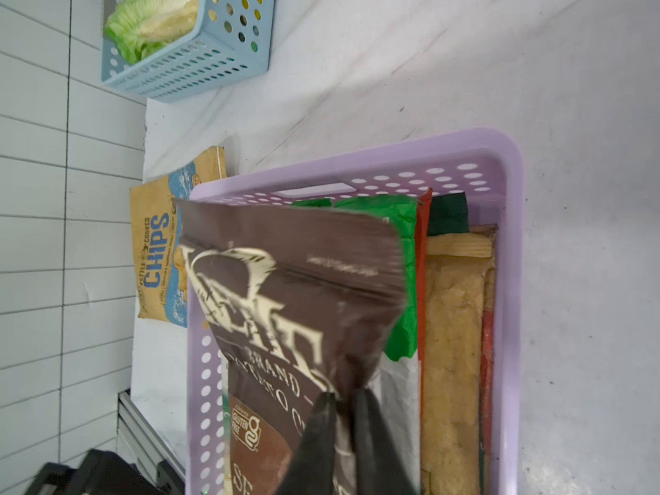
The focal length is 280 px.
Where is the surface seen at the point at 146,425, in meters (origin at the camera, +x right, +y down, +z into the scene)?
(-0.331, 0.301, 0.520)

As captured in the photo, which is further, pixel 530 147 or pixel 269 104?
pixel 269 104

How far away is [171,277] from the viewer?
0.403m

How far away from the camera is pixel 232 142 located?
36.2 cm

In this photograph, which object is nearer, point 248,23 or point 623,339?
point 623,339

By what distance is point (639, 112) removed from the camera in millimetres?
138

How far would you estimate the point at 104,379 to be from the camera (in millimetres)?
574

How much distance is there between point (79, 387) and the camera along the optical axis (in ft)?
1.792

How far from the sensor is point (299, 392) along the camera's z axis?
0.386 feet

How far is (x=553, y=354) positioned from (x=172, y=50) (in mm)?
412

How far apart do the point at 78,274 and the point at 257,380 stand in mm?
542

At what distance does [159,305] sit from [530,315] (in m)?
0.458

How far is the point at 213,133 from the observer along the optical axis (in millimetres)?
389

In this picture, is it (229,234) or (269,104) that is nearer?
(229,234)

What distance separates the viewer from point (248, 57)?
0.977ft

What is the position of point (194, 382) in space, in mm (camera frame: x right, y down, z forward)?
(-127, 119, 269)

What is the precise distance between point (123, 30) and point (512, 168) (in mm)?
443
